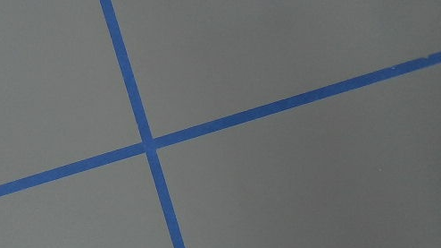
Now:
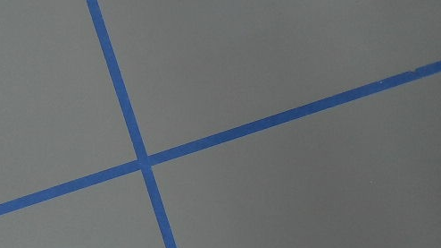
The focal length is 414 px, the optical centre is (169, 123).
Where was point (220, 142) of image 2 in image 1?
[227, 126]
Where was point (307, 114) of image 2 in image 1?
[317, 99]
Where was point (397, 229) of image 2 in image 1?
[405, 218]
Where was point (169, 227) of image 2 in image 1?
[173, 212]
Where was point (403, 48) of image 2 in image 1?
[416, 34]
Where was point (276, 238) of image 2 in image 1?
[281, 225]
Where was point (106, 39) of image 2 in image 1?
[112, 18]
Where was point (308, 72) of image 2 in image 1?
[319, 56]
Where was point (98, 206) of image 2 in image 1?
[101, 189]
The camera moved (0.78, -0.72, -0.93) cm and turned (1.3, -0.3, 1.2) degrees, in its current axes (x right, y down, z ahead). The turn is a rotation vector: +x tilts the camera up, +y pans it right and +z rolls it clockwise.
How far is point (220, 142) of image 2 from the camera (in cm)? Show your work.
Match in image 1: (227, 126)
Lens distortion: small
Corrected for the turn = (227, 126) rotated by (-1.3, 0.3, -1.2) degrees = (229, 134)
Shift in x = 229 - 220 = 9 px, too small to triangulate
Estimated depth ≈ 39.4 cm
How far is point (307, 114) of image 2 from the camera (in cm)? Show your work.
Match in image 1: (317, 99)
Lens distortion: small
Corrected for the turn = (317, 99) rotated by (-1.3, 0.3, -1.2) degrees = (319, 105)
Shift in x = 319 - 307 = 12 px
Pixels from centre = 319 - 169 = 150 px
Depth = (focal length · move right - pixels from centre · move ahead) / shift = (414 · 0.78 - 150 · (-0.93)) / 12 = (322.92 - (-139.5)) / 12 = 462.42 / 12 = 38.5 cm
